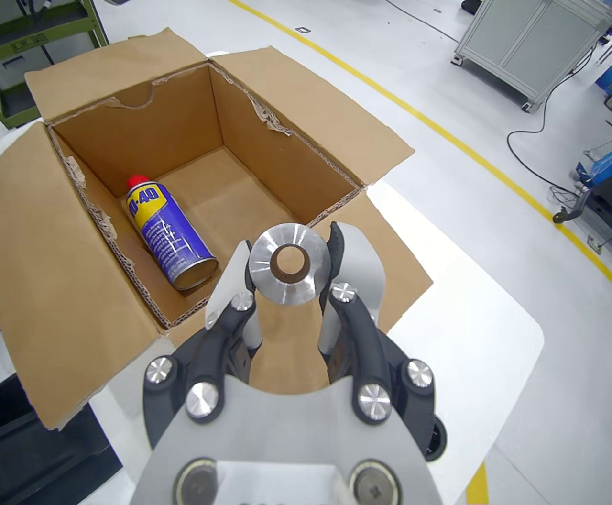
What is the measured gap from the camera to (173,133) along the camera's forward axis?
0.368m

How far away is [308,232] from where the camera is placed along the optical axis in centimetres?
11.1

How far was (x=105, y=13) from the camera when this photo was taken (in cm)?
182.3

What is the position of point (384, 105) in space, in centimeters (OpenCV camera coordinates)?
(66.7, -104.4, 166.0)

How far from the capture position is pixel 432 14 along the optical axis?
9.045 ft

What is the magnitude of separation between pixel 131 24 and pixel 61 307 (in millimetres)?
2749

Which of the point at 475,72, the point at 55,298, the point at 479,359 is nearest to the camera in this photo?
the point at 55,298

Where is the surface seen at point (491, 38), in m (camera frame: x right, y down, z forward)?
(1.799, -1.897, 1.822)

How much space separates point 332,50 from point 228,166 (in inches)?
87.56

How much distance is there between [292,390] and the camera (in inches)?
7.09

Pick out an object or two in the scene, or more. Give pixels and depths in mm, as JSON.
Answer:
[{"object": "can", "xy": [168, 228], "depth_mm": 301}, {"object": "box", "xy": [191, 115], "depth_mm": 366}, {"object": "roll", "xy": [307, 282], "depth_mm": 106}]

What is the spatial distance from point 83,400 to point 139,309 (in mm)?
77

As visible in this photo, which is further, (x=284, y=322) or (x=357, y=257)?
(x=284, y=322)

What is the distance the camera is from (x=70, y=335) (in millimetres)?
169

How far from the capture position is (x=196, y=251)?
29.5cm

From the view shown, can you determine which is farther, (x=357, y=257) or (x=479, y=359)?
(x=479, y=359)

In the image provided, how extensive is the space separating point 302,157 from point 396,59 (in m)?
2.563

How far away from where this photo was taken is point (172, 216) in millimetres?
311
